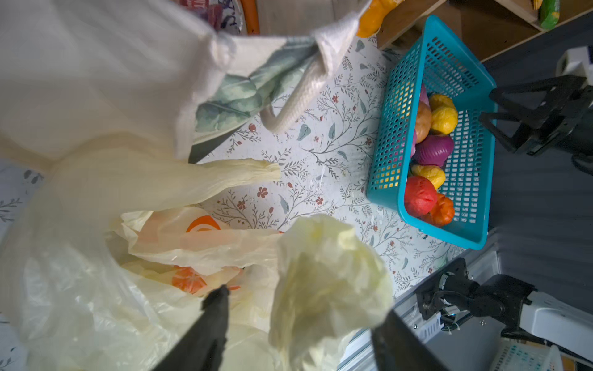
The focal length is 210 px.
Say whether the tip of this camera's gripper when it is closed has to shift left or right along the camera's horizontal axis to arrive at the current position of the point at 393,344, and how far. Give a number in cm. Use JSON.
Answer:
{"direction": "right", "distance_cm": 3.3}

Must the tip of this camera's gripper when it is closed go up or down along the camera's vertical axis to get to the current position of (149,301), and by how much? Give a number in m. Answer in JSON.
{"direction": "down", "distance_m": 0.025}

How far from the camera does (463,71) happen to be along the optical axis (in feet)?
1.446

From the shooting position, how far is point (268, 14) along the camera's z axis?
18.7 centimetres

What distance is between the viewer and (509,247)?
634mm

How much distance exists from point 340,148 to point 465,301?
16.14 inches

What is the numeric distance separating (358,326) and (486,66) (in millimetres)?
834

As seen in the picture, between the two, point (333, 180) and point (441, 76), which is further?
point (441, 76)

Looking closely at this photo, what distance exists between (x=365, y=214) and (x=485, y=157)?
287 millimetres

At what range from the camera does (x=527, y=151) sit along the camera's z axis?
34.1cm

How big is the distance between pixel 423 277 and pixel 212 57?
0.585 metres

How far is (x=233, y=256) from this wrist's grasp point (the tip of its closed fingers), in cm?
12.1

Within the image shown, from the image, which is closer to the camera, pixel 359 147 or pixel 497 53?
pixel 359 147

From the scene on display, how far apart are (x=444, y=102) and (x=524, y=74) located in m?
0.289

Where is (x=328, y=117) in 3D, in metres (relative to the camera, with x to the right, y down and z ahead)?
(0.060, -0.119, 0.385)

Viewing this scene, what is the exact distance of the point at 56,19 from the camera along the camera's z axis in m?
0.067

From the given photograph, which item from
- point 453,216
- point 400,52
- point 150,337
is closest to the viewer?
point 150,337

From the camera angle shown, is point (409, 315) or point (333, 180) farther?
point (409, 315)

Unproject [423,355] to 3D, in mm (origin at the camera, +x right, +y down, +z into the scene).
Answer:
(37, 47, 61)

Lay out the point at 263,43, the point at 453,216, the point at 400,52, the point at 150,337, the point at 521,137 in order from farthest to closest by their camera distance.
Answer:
the point at 400,52, the point at 453,216, the point at 521,137, the point at 150,337, the point at 263,43

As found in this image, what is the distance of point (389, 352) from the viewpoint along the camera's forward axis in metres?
0.073

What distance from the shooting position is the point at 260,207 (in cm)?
32.0

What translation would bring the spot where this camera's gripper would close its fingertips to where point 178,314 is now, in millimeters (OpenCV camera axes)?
(-91, 42, 67)

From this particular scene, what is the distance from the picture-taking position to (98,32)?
6.8 cm

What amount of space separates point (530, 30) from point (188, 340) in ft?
2.516

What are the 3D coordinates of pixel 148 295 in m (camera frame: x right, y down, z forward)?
(-0.105, 0.073, 0.147)

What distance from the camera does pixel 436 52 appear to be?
1.355ft
